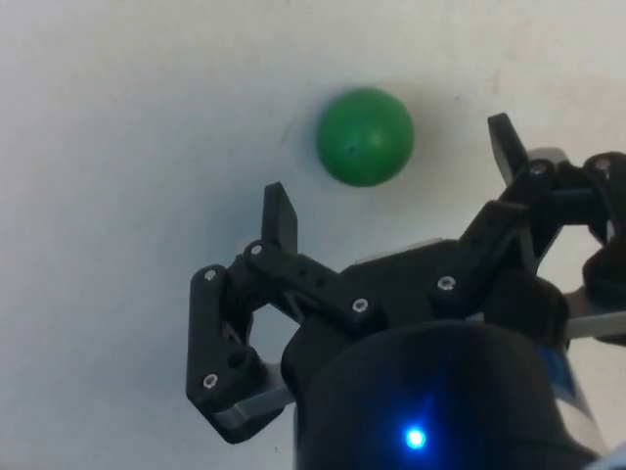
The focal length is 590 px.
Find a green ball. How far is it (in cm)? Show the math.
Position in the image: (366, 137)
Opposite edges: (330, 173), (400, 102)
Span in pixels = √((400 - 330)² + (173 - 102)²) = 100 px
True span ≈ 4.3 cm
Distance = focal length × true span / span in pixels = 590 × 4.3 / 100 = 25.4 cm
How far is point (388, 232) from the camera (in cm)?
33.1
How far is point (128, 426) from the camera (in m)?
0.45
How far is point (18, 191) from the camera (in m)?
0.31
